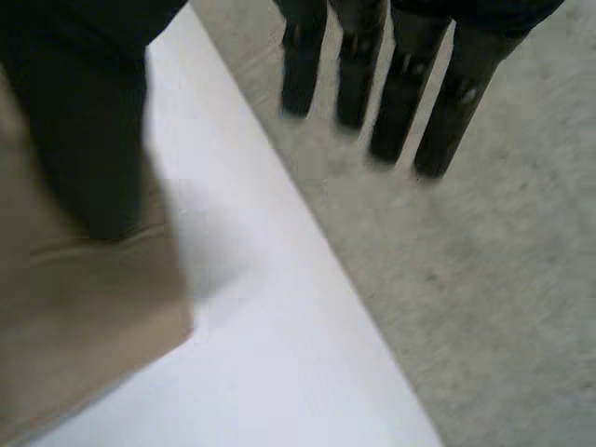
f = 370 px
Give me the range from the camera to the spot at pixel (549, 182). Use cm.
45.4
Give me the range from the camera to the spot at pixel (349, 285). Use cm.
53.4
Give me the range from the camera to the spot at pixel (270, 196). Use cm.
44.4
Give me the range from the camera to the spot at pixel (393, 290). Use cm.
52.9
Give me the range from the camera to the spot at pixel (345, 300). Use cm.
49.0
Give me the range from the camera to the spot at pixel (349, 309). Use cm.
48.1
